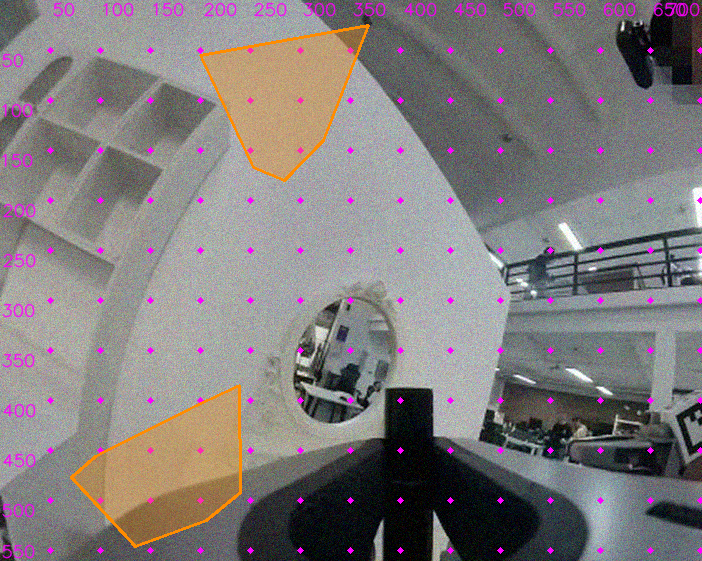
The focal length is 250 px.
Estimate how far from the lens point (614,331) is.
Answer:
I'd say 192 cm.
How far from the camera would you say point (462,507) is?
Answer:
It's about 6 cm away.
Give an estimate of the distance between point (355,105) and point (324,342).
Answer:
Around 130 cm.
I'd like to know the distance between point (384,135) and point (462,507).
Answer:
Best guess: 160 cm.
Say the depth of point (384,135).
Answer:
Estimated at 137 cm.
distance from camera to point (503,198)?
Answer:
Depth: 490 cm.
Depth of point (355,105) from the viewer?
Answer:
It's 133 cm away.
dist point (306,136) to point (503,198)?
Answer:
Approximately 529 cm.
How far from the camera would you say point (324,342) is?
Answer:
I'd estimate 105 cm.
